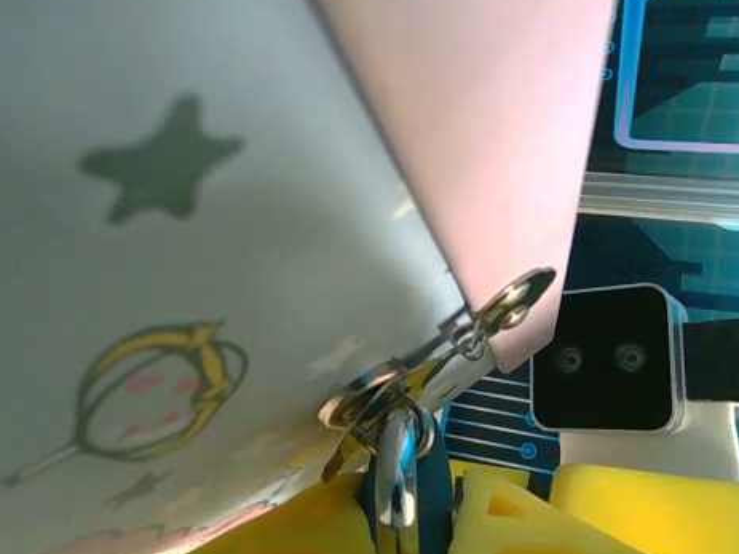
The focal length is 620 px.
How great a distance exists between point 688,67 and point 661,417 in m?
0.525

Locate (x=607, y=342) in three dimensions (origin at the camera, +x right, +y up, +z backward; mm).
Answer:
(69, -19, -175)

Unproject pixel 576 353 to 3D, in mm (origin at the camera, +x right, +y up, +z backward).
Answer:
(61, -22, -179)

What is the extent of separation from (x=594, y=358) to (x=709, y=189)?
2.119ft

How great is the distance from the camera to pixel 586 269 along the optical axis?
2.468 ft

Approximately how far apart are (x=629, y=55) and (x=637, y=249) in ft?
0.836

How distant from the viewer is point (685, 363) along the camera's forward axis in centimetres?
16.4

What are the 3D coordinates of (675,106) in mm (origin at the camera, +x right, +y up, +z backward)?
(317, 177, -622)

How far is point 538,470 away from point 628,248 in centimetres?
29.1

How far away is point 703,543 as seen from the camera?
8.4 centimetres

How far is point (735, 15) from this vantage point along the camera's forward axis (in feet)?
1.664

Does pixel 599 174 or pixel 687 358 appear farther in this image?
pixel 599 174

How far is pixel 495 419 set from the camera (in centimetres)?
70.9

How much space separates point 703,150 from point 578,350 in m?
0.604

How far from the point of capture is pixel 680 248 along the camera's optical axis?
2.380ft

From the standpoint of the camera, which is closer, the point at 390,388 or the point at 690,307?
the point at 390,388

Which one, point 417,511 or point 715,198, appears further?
point 715,198

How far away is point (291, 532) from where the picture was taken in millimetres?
73

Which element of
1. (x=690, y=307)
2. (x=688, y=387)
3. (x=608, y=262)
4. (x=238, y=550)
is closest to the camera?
(x=238, y=550)

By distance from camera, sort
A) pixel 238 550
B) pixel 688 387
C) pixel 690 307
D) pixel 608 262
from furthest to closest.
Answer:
pixel 608 262 > pixel 690 307 > pixel 688 387 > pixel 238 550

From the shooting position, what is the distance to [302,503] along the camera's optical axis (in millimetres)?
81

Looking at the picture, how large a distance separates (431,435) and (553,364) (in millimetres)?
115

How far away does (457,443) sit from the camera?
2.333ft
